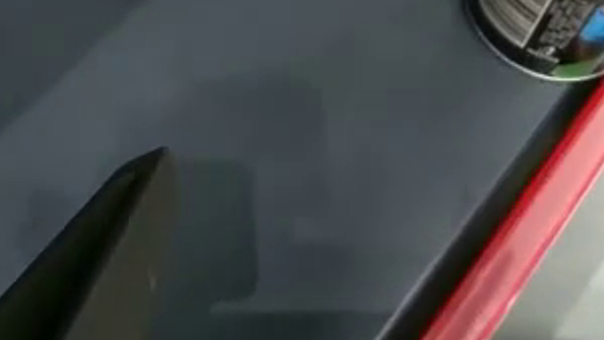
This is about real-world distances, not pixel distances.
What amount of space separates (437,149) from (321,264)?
0.057 meters

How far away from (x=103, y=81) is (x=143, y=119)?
21 mm

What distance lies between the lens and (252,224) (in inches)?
8.58

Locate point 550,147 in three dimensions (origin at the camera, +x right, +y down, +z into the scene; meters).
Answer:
(0.089, -0.008, 0.228)

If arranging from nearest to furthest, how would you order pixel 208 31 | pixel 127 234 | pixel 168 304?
pixel 127 234 < pixel 168 304 < pixel 208 31

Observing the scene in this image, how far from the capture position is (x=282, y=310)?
8.13 inches

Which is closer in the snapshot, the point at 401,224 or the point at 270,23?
the point at 401,224

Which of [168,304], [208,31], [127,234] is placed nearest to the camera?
[127,234]

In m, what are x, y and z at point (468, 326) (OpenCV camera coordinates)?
(0.057, 0.054, 0.219)

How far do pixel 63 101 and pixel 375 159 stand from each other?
0.108 metres

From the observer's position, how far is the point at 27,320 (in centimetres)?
8.8

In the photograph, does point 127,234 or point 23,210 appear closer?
point 127,234

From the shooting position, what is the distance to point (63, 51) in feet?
0.807

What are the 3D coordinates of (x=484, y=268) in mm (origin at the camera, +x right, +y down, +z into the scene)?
(61, 33, 213)

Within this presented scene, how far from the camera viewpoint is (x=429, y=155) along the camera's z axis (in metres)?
0.225

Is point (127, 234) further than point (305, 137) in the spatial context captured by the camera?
No

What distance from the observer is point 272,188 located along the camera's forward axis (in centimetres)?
22.3

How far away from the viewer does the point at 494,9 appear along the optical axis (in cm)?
22.4

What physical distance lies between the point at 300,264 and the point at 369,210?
29mm

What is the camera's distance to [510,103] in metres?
0.231

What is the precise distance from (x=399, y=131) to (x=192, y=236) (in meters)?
0.078

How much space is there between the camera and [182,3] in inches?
9.95

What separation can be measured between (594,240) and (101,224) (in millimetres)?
1208
